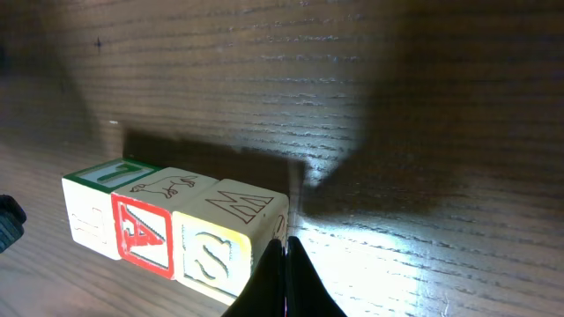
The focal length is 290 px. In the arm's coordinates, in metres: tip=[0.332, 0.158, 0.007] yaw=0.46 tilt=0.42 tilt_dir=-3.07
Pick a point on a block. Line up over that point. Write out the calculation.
Block: at (227, 223)
Going straight down, the gripper lands at: (297, 234)
Gap right in the picture ~ -0.013 m
Gap up in the picture ~ 0.017 m
Picture right, in the arm's axes = (cos(yaw), sin(yaw)) = (cos(0.46), sin(0.46)) = (0.896, 0.444)
Picture up, in the arm's axes = (-sin(yaw), cos(yaw)) = (-0.444, 0.896)
Move = gap right * picture right + gap up * picture up = -0.013 * (0.896, 0.444) + 0.017 * (-0.444, 0.896) = (-0.019, 0.009) m
Target = tip + move = (0.332, 0.158) + (-0.019, 0.009) = (0.313, 0.167) m
Length of the move = sqrt((-0.019)**2 + 0.009**2) = 0.021 m
Lined up already (within 0.02 m)? 0.021 >= 0.02, so no
